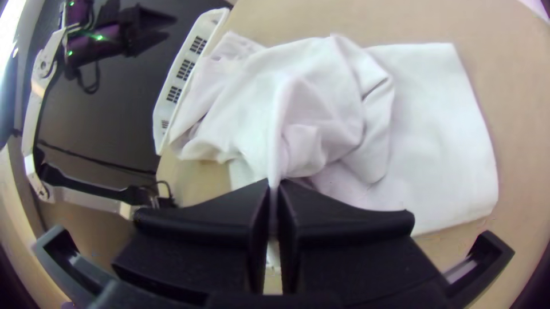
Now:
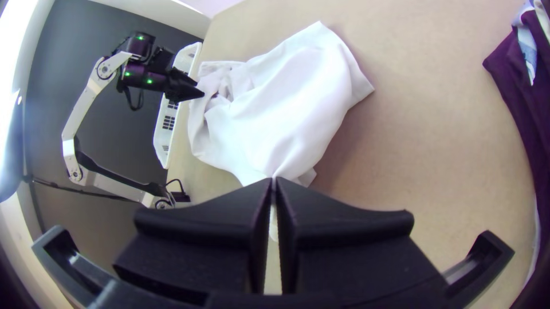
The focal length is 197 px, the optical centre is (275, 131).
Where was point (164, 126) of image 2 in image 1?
[169, 98]
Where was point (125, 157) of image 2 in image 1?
[122, 121]
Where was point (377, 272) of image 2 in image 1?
on the gripper
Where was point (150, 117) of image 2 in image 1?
[157, 81]
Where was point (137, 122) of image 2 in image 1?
[142, 84]
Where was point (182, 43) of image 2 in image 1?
[208, 5]
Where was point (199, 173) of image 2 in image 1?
[194, 187]
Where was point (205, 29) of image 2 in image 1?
out of view
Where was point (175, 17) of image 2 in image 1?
out of view
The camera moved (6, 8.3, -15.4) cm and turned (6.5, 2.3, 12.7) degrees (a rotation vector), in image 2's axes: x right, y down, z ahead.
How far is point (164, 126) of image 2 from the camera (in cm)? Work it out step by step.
Same point in image 1: (169, 98)
Lens distortion: too large to triangulate
Depth by eye ≈ 101.4 cm
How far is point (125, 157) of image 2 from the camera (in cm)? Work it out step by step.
Same point in image 1: (122, 121)
Lens distortion: too large to triangulate
Depth by eye ≈ 113.1 cm
